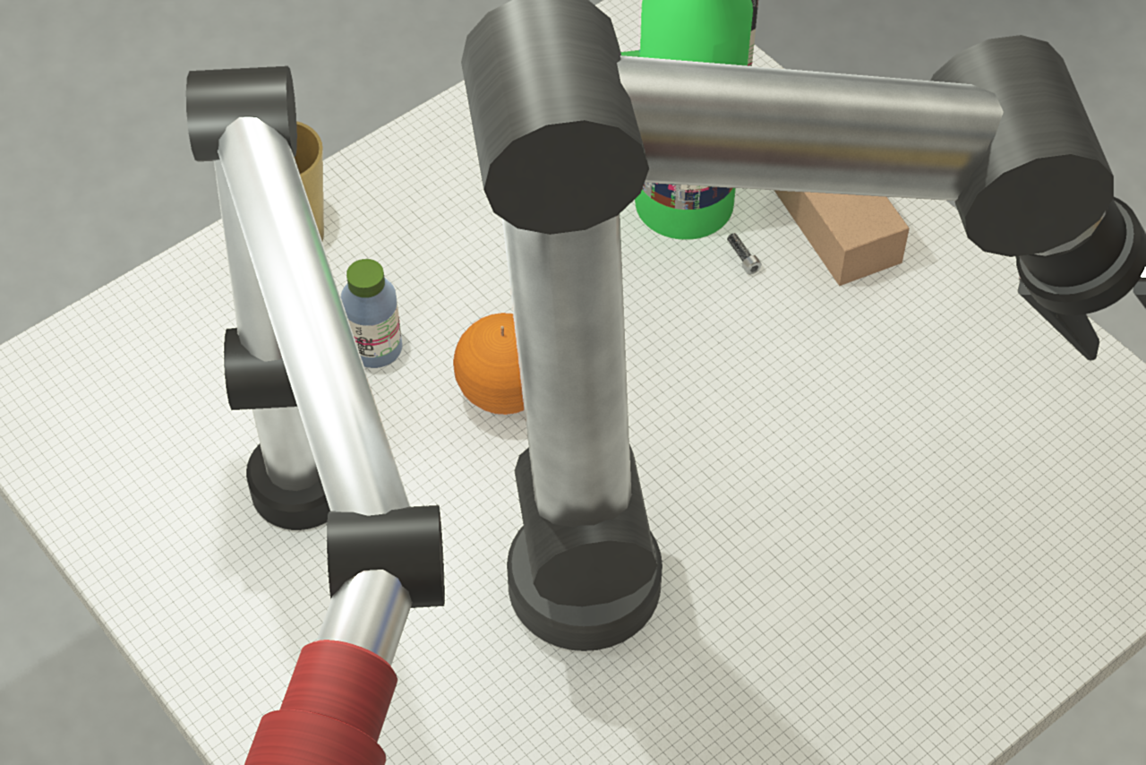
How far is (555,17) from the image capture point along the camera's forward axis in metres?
1.059

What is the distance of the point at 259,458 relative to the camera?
5.019ft

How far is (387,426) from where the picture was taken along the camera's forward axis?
62.57 inches

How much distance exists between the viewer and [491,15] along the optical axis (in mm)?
1072

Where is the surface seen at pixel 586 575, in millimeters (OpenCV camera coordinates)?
(10, 138, 1393)

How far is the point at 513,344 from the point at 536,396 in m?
0.294

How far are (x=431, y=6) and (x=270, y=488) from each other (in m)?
1.407

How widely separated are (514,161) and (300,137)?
0.654 metres

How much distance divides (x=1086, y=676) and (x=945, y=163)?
1.664 feet

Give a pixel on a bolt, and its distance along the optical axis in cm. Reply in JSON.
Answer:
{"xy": [744, 254], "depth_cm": 168.0}

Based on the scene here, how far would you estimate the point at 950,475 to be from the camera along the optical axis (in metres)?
1.560

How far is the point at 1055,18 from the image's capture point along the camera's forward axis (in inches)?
108.64

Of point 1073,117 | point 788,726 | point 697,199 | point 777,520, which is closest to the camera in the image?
point 1073,117

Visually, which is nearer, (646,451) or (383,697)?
(383,697)

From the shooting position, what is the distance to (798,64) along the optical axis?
2.707 meters

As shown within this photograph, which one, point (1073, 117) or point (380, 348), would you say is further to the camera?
point (380, 348)

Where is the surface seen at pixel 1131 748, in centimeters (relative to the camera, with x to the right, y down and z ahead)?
(60.1, 39.4, 210.2)

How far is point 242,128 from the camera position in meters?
1.280
